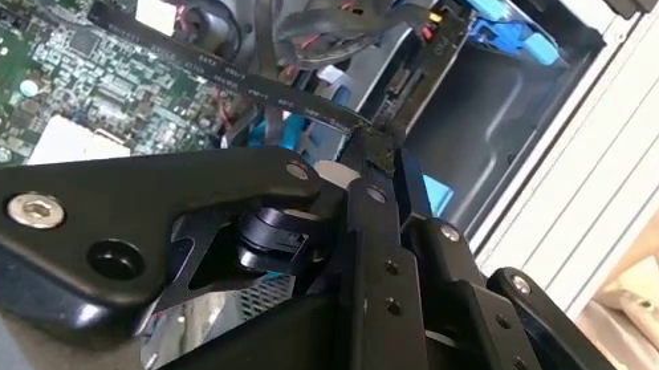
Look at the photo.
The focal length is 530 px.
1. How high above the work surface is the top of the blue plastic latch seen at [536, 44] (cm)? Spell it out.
sixteen centimetres
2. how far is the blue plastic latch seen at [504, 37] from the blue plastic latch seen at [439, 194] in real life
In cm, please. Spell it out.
eight centimetres
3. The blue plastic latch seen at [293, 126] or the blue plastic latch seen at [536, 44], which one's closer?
the blue plastic latch seen at [536, 44]
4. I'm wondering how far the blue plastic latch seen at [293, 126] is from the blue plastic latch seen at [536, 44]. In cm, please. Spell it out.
eleven centimetres
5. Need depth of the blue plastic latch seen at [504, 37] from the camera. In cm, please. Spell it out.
twenty-three centimetres
